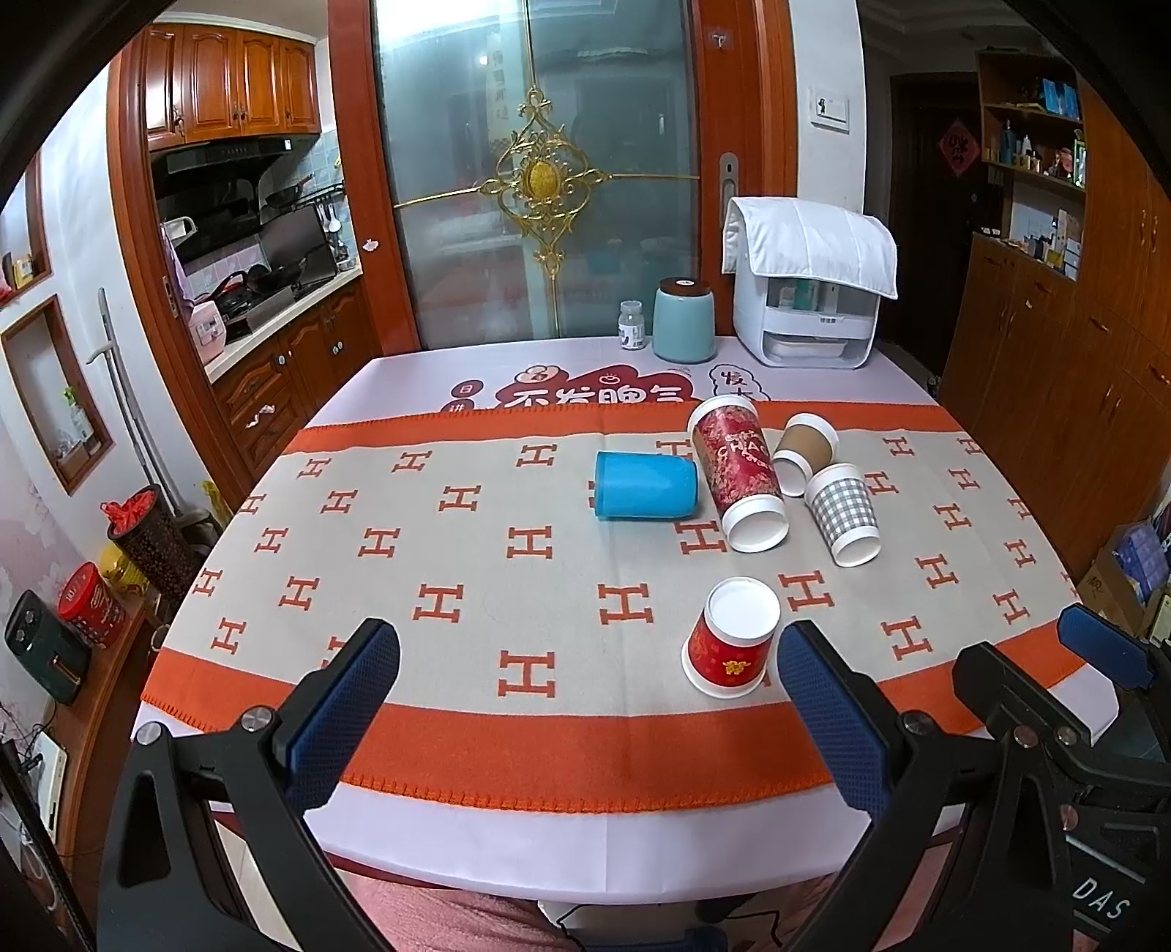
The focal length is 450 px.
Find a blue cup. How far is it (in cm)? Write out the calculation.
Location: (645, 486)
Opposite edges: (595, 485), (697, 485)
Apparent size = 697 - 595 = 102 px
Real size ≈ 10.3 cm
Depth = focal length × real size / apparent size = 450 × 10.3 / 102 = 45.4 cm
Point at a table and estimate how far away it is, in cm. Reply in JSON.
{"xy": [511, 820], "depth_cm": 25.6}
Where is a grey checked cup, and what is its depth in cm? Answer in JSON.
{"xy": [843, 515], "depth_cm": 38.5}
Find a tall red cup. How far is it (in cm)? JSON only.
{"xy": [740, 472], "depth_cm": 42.2}
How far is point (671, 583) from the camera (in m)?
0.41
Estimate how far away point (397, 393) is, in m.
0.76
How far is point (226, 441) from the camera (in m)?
1.11
